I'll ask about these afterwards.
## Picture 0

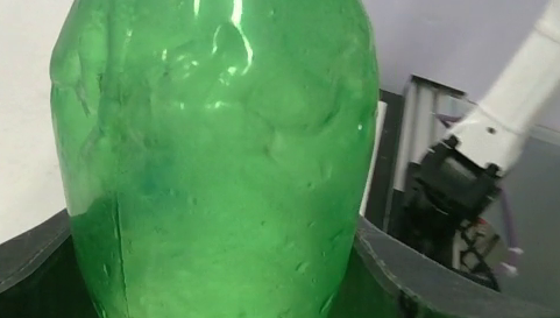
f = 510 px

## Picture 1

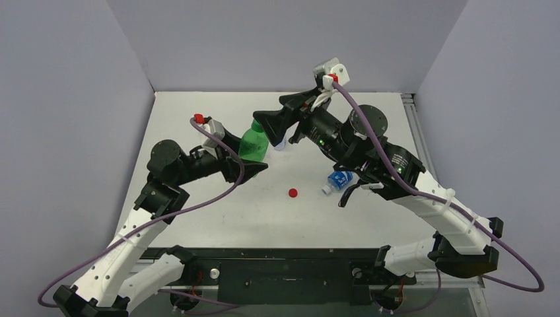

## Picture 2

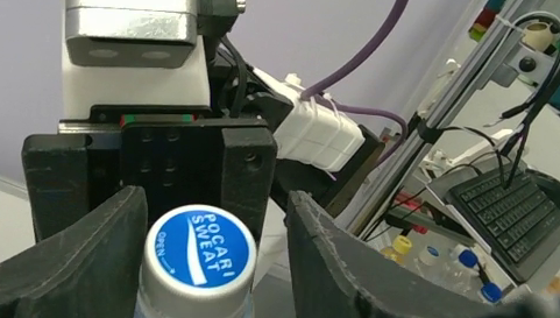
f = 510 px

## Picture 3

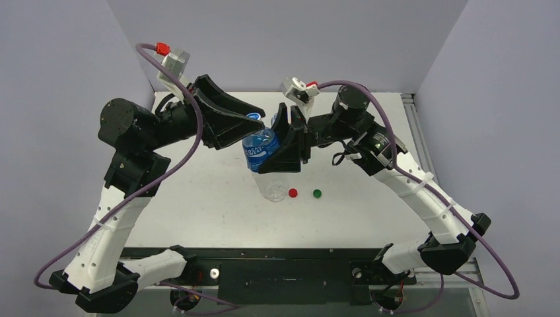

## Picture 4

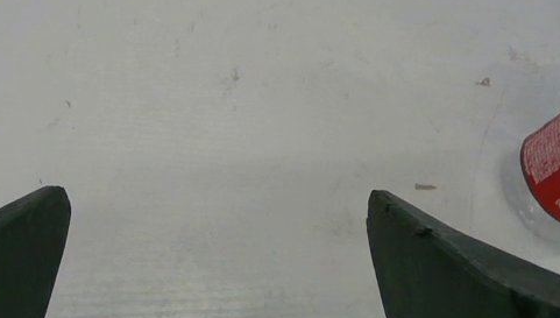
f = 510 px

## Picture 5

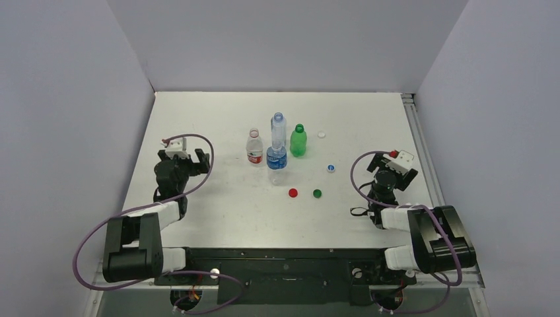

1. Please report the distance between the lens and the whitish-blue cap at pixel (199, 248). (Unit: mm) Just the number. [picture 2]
127
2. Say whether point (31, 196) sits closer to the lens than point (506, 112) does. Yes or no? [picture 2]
Yes.
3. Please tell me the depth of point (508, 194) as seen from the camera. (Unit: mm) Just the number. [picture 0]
726
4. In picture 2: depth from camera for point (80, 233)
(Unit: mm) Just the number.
102
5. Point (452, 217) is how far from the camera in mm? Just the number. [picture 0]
570
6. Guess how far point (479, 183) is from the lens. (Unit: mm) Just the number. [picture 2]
783
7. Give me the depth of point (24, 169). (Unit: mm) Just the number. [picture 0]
576
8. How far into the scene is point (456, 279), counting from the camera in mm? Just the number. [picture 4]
93
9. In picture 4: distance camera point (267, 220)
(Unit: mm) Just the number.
261
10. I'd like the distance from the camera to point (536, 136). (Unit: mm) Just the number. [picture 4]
276
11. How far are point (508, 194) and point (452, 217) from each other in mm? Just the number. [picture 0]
201
